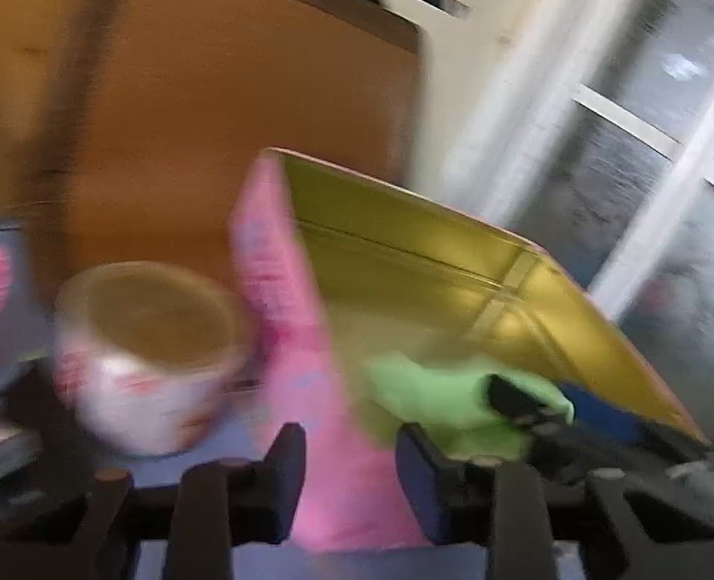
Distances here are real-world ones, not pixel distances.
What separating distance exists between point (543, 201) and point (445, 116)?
0.528ft

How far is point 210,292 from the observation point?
27.1 cm

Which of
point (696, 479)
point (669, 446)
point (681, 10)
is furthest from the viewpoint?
point (681, 10)

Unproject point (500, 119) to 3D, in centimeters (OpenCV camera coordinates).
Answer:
(17.6, -21.0, 64.7)

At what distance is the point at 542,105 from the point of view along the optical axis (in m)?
0.64

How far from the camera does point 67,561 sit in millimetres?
62

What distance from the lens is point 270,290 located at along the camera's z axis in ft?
1.04

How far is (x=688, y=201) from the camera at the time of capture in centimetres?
48.2

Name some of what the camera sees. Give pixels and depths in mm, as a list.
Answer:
- white patterned cup [152,354]: 218 mm

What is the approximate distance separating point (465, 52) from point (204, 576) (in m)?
0.64

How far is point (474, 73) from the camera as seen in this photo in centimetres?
62.8

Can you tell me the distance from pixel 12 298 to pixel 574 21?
25.80 inches

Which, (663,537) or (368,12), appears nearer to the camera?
(663,537)

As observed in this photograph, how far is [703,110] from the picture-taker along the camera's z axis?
460 millimetres

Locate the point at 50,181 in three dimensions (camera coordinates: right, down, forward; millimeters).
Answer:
(-229, -83, 366)

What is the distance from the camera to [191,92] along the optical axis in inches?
15.85

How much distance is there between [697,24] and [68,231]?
65.9 cm

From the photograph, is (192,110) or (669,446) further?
(192,110)
